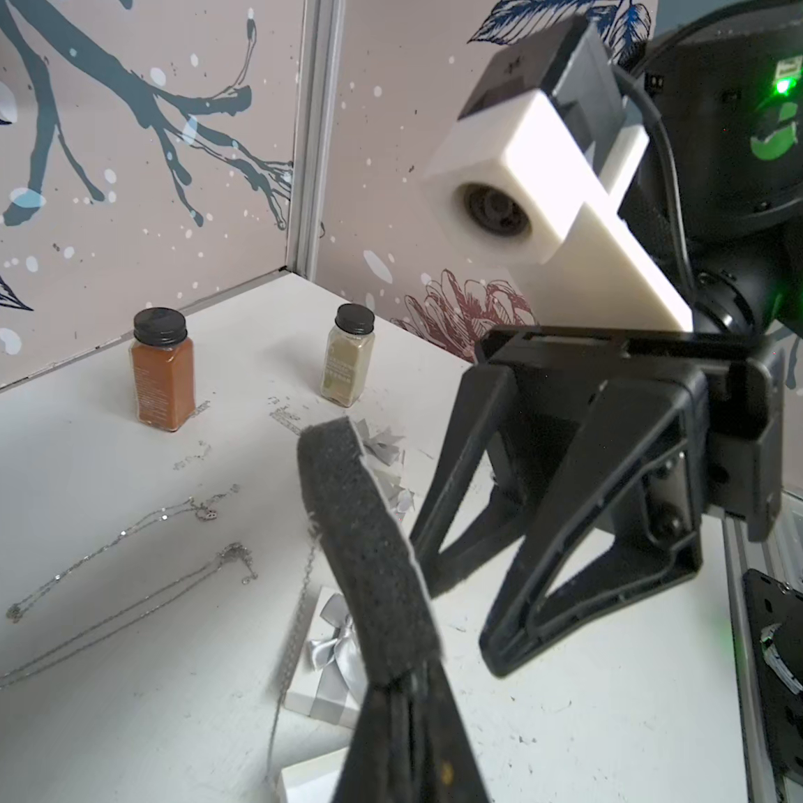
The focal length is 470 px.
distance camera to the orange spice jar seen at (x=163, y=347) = 16.3 inches
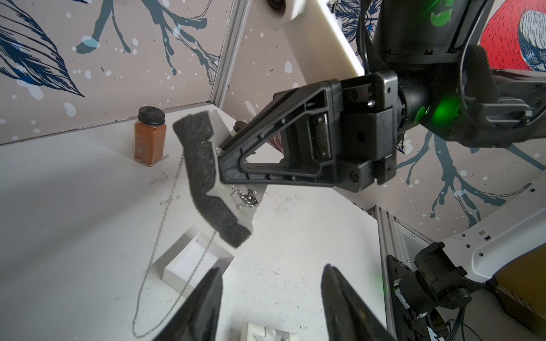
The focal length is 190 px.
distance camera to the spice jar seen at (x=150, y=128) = 13.9 inches
